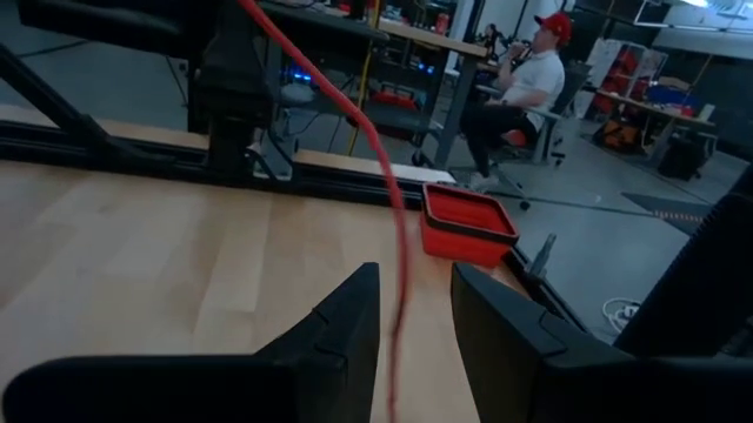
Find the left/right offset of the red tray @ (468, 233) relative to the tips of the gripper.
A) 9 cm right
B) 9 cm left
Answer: A
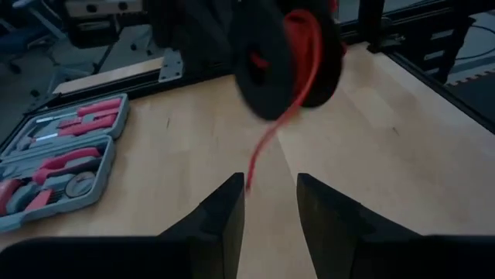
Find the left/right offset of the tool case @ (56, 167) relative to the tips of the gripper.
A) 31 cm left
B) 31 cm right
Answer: A
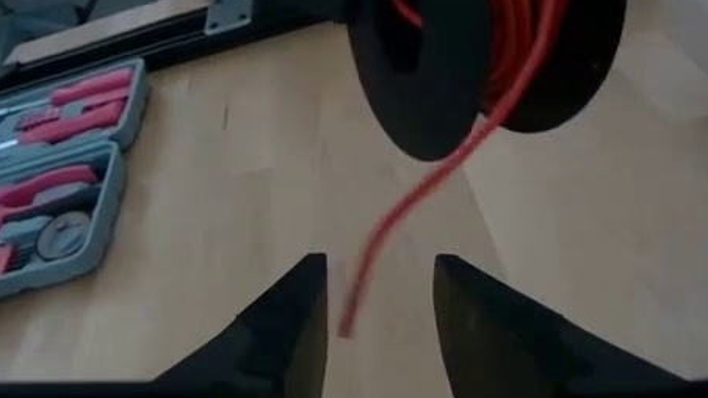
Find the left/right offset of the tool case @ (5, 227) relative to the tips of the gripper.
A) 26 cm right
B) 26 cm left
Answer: B
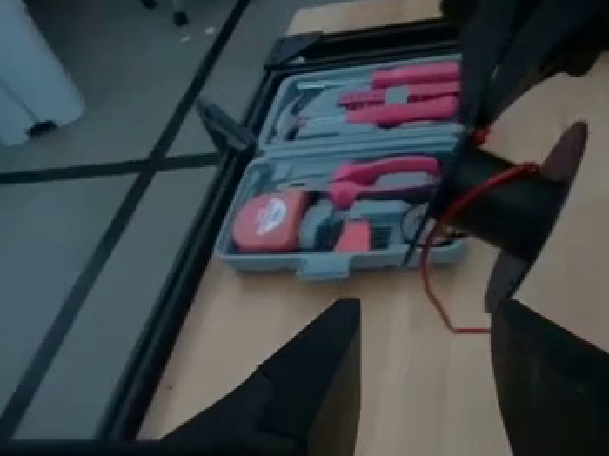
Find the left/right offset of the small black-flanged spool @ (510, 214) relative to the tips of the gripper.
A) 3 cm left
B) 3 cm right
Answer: B
